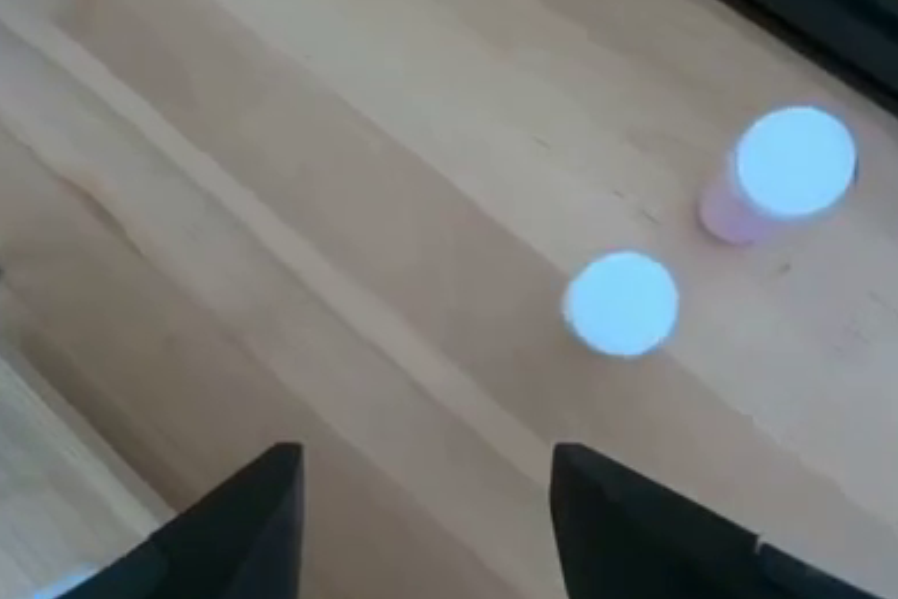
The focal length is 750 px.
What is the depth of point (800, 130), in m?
0.179
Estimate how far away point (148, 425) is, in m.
0.288
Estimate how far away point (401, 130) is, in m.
0.266
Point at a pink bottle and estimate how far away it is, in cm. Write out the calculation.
Pixel: (784, 180)
Edges: (751, 127), (798, 222)
Span in the image = sqrt((798 - 751)^2 + (222 - 127)^2) = 106 px
Real span ≈ 2.6 cm
Depth = focal length * real span / span in the image = 750 * 2.6 / 106 = 18.4 cm
